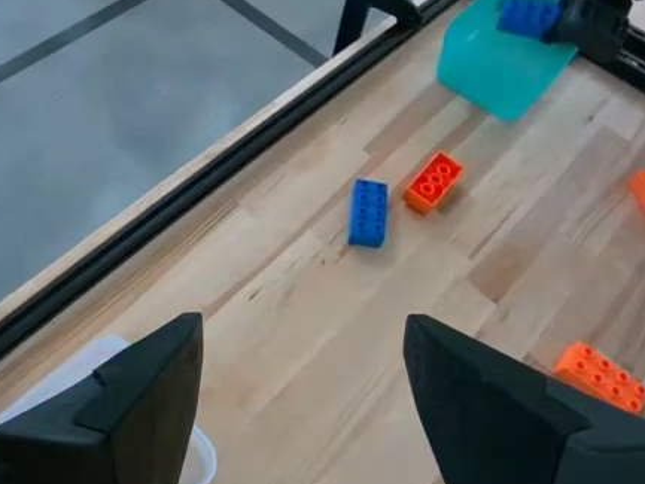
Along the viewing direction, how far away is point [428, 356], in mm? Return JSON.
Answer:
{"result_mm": 97}
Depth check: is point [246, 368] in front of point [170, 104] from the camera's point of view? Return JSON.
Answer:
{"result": true}
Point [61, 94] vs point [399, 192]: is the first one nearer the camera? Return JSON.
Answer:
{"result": false}
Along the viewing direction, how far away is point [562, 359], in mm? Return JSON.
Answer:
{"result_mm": 437}
